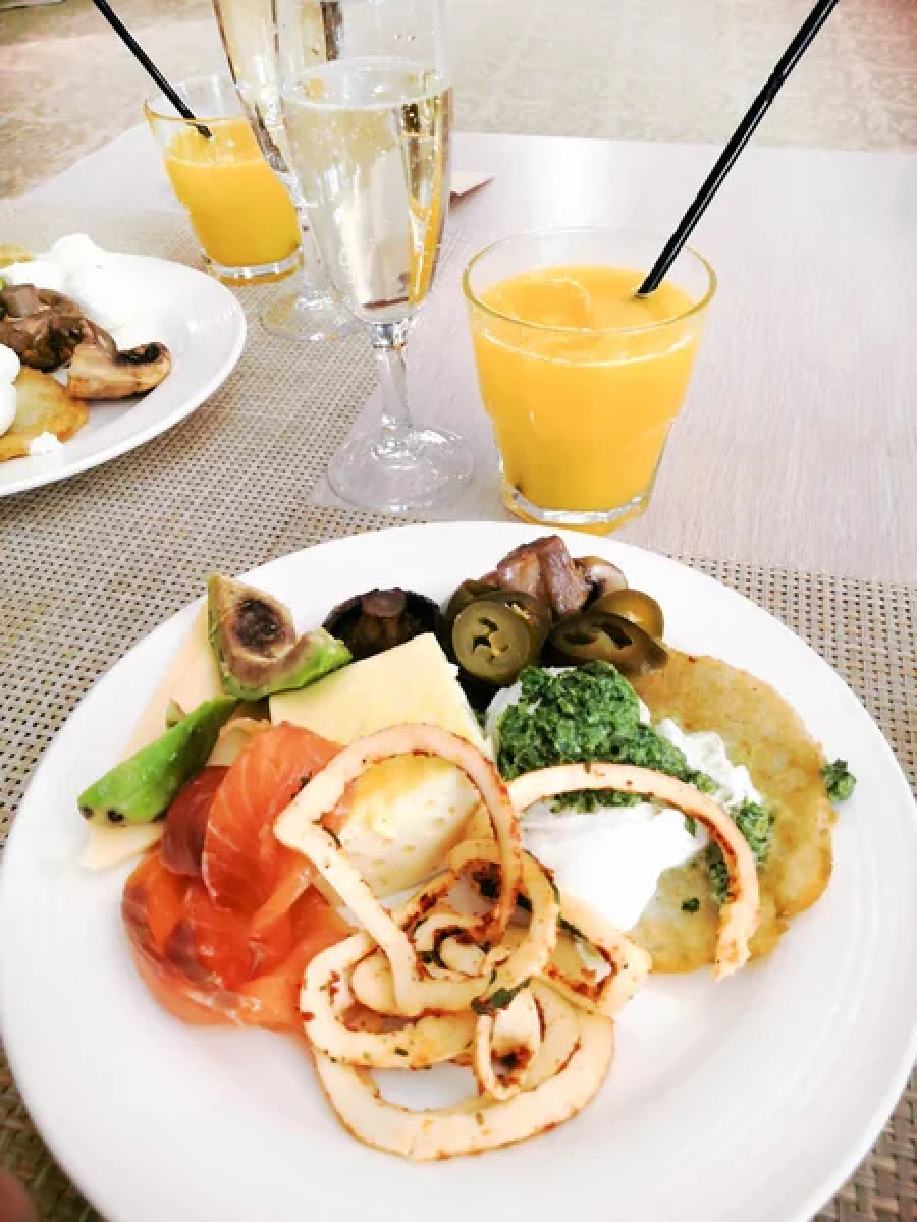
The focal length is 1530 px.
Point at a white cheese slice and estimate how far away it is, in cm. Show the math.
Pixel: (404, 785)
Edge pixels: (378, 654), (414, 884)
Size in the image = sqrt((414 - 378)^2 + (884 - 654)^2) = 233 px
Actual size: about 5.9 cm
Depth = focal length * actual size / size in the image = 1530 * 5.9 / 233 = 38.7 cm
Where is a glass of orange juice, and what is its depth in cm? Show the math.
Pixel: (581, 367)
Edge pixels: (577, 526), (589, 229)
Size in the image = sqrt((589 - 577)^2 + (526 - 229)^2) = 297 px
Actual size: about 9.7 cm
Depth = focal length * actual size / size in the image = 1530 * 9.7 / 297 = 50.0 cm
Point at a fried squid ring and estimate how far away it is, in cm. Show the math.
Pixel: (473, 1113)
Edge pixels: (345, 1127), (606, 1074)
Size in the image = sqrt((606 - 345)^2 + (1127 - 1074)^2) = 266 px
Actual size: about 5.7 cm
Depth = focal length * actual size / size in the image = 1530 * 5.7 / 266 = 32.8 cm
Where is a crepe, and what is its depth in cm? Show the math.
Pixel: (779, 789)
Edge pixels: (710, 960), (742, 671)
Size in the image = sqrt((742 - 710)^2 + (960 - 671)^2) = 291 px
Actual size: about 7.3 cm
Depth = focal length * actual size / size in the image = 1530 * 7.3 / 291 = 38.4 cm
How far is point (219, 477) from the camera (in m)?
0.55
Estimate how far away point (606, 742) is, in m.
0.38
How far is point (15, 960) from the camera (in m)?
0.35
